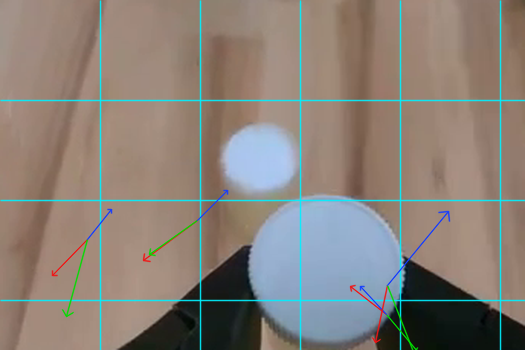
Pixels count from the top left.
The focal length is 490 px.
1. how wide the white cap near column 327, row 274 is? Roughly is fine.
Around 3 cm
